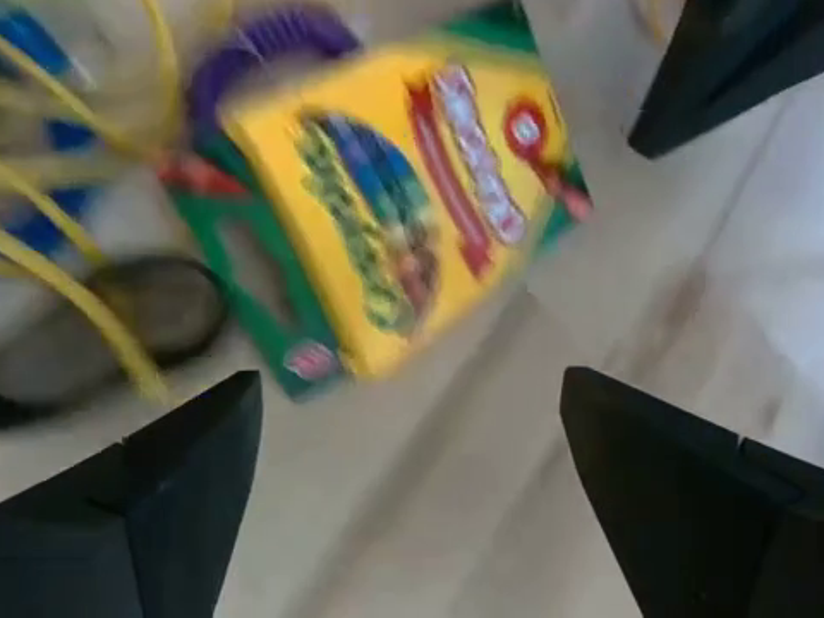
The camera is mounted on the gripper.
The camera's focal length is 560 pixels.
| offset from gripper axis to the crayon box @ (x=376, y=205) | 10mm to the left, then 29mm up |
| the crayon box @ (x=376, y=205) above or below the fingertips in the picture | above |
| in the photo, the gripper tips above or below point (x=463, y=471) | above |
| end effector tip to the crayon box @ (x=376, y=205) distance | 62mm |
